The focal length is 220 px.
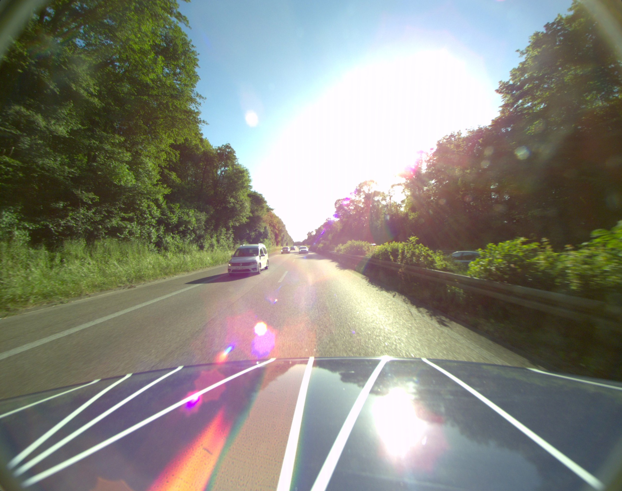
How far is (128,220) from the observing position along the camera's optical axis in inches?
600

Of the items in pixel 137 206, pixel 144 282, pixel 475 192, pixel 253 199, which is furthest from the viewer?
pixel 253 199

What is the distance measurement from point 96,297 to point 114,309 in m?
2.67

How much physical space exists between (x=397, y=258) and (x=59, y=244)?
17.5 metres

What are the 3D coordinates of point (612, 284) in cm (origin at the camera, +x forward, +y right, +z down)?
(266, 365, 44)

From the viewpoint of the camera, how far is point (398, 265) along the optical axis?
9.06 metres

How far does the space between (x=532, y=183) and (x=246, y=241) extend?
135 feet

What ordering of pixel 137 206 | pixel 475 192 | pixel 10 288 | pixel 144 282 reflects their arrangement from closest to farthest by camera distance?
pixel 10 288, pixel 144 282, pixel 137 206, pixel 475 192

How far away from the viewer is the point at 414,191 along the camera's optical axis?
187ft

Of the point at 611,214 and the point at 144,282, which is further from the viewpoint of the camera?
the point at 611,214

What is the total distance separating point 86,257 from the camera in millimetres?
11148

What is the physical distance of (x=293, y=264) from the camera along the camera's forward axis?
63.9ft

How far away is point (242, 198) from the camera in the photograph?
3421cm

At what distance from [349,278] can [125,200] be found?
15556 millimetres

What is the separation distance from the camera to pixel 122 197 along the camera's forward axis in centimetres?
1377

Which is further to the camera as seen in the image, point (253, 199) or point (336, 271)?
point (253, 199)

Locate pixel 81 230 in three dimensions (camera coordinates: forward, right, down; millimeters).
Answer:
(11693, -12367, -914)

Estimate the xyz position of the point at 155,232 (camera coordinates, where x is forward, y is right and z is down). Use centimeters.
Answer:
(1699, -1216, -117)

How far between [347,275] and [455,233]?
27657 mm

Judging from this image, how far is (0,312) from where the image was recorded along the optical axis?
5.72 m

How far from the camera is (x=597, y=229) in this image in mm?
14885

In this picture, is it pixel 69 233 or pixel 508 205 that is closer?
pixel 69 233

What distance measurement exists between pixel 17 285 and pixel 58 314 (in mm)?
3313
